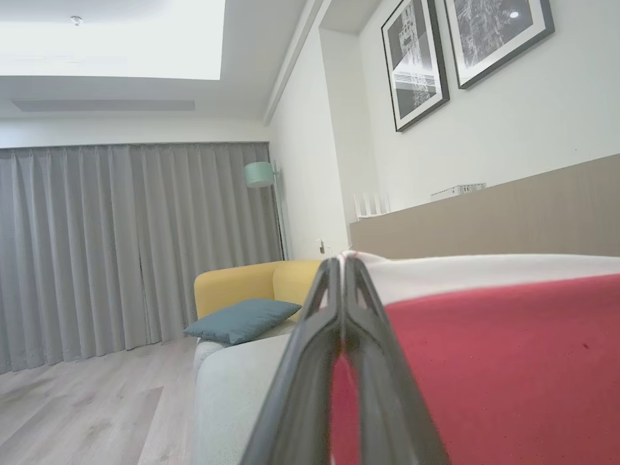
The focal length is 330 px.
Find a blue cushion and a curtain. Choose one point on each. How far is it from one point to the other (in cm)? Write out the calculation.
Blue cushion: pixel (244, 318), depth ≈ 167.4 cm
Curtain: pixel (114, 252), depth ≈ 318.7 cm
Gap in the image plane ≈ 178.5 cm
Depth gap = 318.7 - 167.4 = 151.3 cm
Straight-line distance = √(gap in the image plane² + depth gap²) = √(178.5² + 151.3²) = 234.0 cm
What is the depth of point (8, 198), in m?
2.879
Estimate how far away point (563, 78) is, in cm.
100.0
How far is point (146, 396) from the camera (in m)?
1.935
